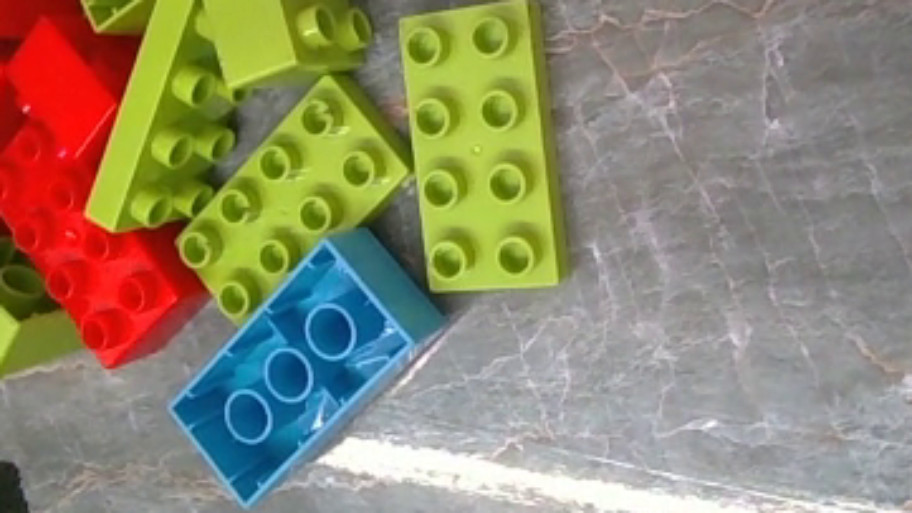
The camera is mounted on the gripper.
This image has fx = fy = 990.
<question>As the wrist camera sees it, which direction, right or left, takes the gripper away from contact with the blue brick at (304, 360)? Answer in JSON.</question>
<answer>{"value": "right"}</answer>
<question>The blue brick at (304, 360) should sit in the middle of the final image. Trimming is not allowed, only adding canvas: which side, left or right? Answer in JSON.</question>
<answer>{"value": "left"}</answer>
